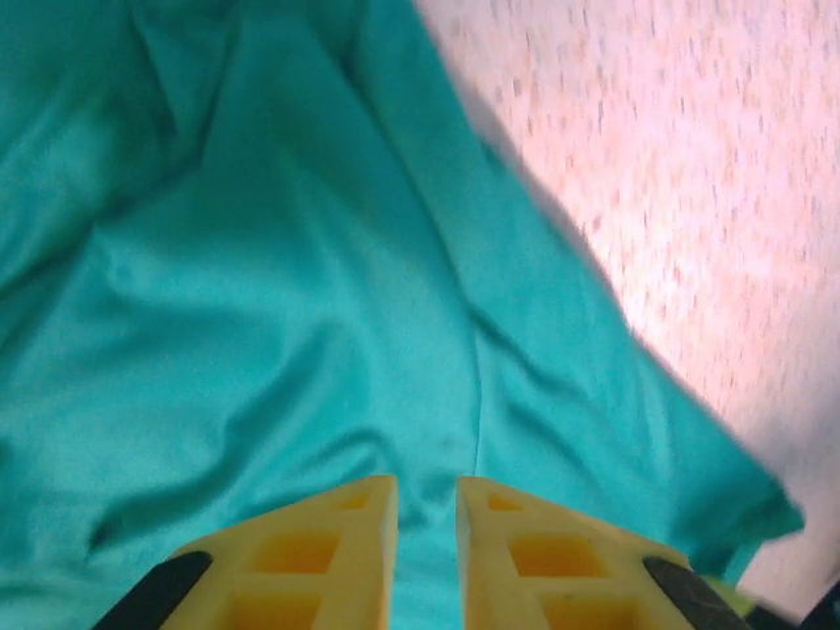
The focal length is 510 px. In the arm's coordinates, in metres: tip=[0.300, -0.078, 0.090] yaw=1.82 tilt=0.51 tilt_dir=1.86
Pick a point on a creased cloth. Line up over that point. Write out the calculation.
Creased cloth: at (261, 330)
Going straight down, the gripper lands at: (305, 331)
Offset right in the image: about -0.012 m
Offset up in the image: about 0.004 m
Image right, in the arm's axes = (cos(yaw), sin(yaw)) = (cos(1.82), sin(1.82)) = (-0.247, 0.969)
Image up, in the arm's axes = (-sin(yaw), cos(yaw)) = (-0.969, -0.247)
Move = offset right * image right + offset up * image up = -0.012 * (-0.247, 0.969) + 0.004 * (-0.969, -0.247) = (-0.001, -0.013) m
Target = tip + move = (0.300, -0.078) + (-0.001, -0.013) = (0.299, -0.091) m
Length of the move = sqrt((-0.001)^2 + (-0.013)^2) = 0.013 m
Lined up to begin with (within 0.02 m)? 0.013 < 0.02, so yes
